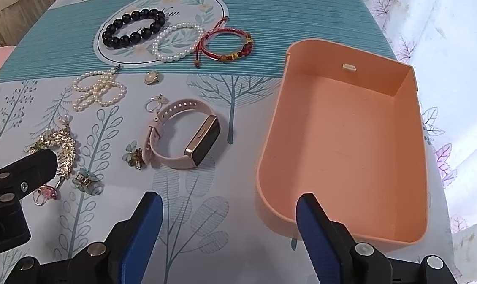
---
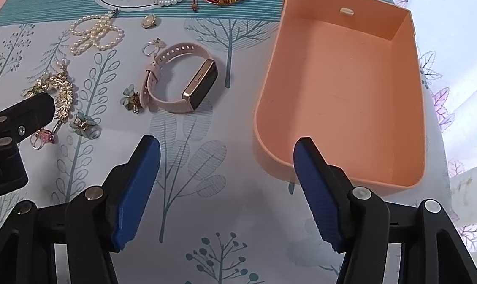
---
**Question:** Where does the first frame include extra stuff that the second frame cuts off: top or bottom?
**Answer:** top

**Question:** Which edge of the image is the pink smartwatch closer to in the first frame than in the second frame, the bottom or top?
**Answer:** bottom

